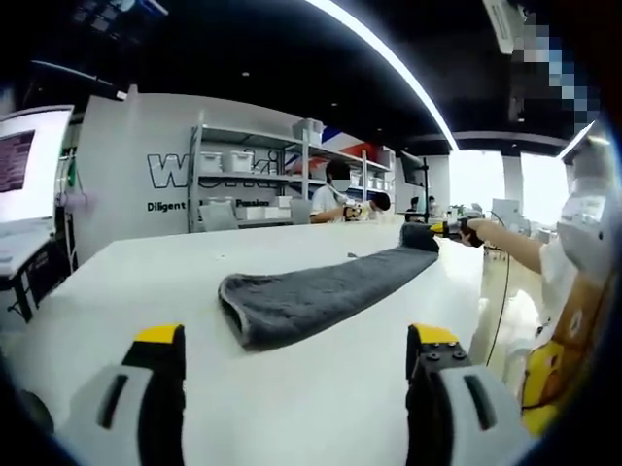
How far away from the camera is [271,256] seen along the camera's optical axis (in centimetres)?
61.5

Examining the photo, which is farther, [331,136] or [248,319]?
[331,136]

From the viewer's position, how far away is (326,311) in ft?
0.839

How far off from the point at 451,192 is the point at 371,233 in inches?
200.72

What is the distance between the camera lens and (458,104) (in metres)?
2.503

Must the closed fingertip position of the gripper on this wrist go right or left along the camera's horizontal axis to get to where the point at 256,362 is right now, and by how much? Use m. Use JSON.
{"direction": "left", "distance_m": 0.050}

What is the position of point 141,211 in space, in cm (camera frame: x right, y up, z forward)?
(-193.1, 27.8, 181.2)

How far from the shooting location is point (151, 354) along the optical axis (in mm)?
62

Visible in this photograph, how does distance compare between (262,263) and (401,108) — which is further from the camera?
(401,108)

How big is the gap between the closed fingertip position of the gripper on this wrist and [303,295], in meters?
0.171

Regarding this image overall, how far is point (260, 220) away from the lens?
243.8 centimetres

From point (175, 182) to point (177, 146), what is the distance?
18.64 inches

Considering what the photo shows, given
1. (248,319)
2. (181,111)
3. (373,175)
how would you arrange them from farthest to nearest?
(373,175)
(181,111)
(248,319)

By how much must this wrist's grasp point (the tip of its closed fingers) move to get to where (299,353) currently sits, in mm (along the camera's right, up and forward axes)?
(-4, -81, 74)

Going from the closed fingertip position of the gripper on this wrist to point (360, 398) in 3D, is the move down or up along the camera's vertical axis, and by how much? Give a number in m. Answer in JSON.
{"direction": "down", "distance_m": 0.092}

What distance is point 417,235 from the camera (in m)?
0.633

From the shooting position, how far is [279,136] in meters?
2.509

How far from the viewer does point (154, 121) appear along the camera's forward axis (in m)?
1.739

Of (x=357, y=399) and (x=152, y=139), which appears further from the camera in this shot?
(x=152, y=139)

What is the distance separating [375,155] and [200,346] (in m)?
5.531

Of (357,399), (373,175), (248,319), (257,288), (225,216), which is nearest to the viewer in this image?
(357,399)

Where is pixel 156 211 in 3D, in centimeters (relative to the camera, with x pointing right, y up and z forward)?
(-177.7, 28.2, 195.4)

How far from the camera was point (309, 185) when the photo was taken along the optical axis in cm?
333.2

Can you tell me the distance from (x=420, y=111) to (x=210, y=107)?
396.1cm

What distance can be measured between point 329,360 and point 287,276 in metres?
0.190

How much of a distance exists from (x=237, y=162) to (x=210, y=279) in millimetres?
2084

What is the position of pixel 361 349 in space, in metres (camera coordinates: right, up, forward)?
(0.063, -0.132, 0.201)
